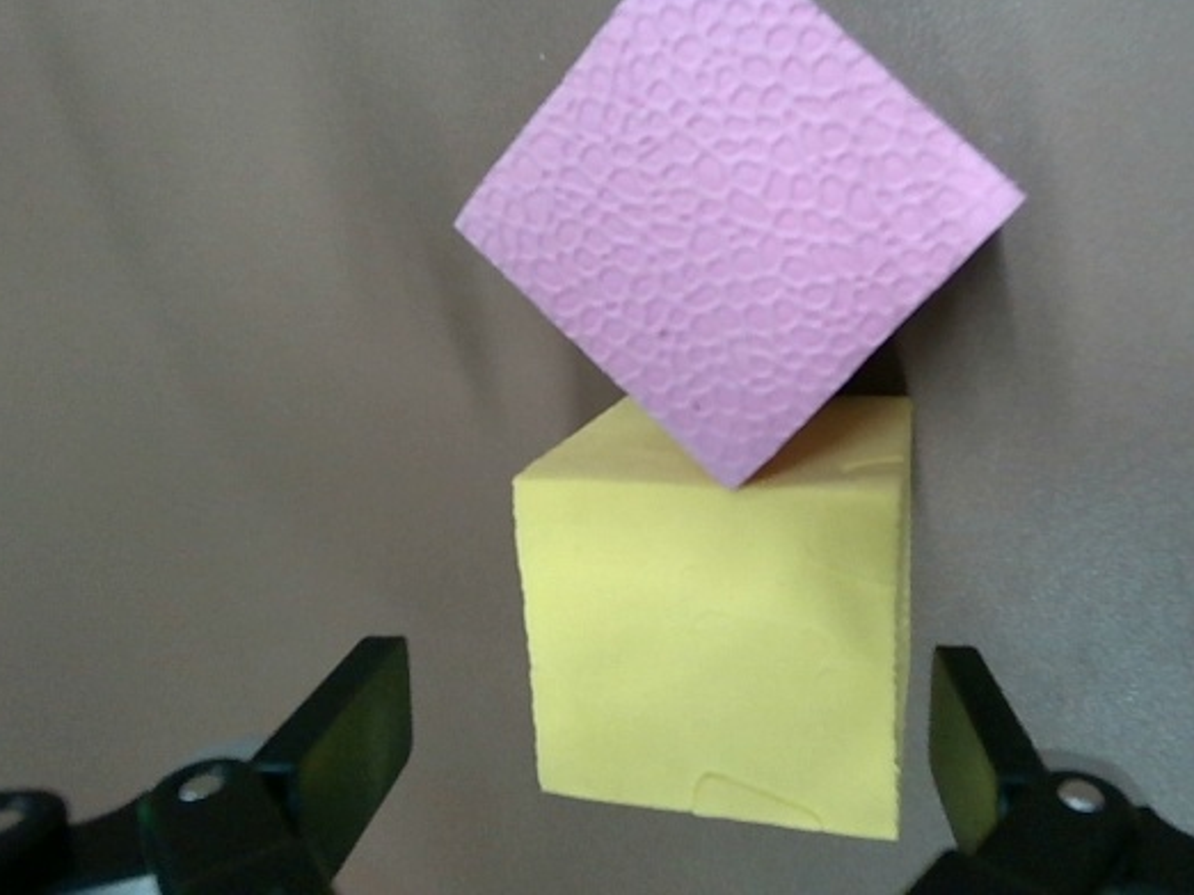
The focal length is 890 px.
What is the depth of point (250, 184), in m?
0.22
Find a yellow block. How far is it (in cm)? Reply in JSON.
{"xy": [717, 632], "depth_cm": 14.4}
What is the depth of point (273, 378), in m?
0.23
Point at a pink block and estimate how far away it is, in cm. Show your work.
Location: (728, 207)
Edges: (577, 64), (879, 344)
Apparent size = sqrt((879 - 577)**2 + (344 - 64)**2) = 412 px
Real size ~ 5.9 cm
Depth = focal length * real size / apparent size = 890 * 5.9 / 412 = 12.7 cm
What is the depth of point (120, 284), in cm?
23.1
